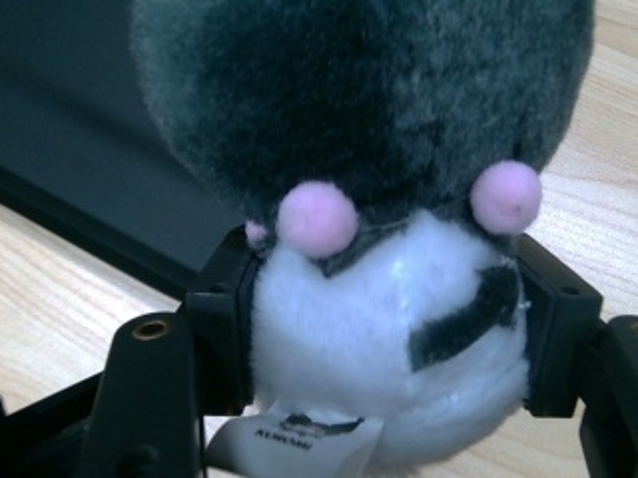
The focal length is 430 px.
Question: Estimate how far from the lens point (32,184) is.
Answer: Roughly 222 millimeters.

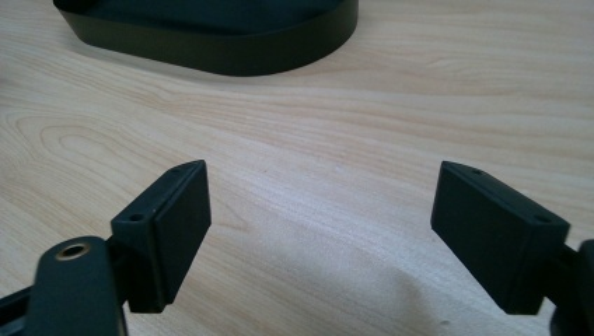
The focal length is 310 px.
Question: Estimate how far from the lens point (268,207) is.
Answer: Roughly 145 millimeters.

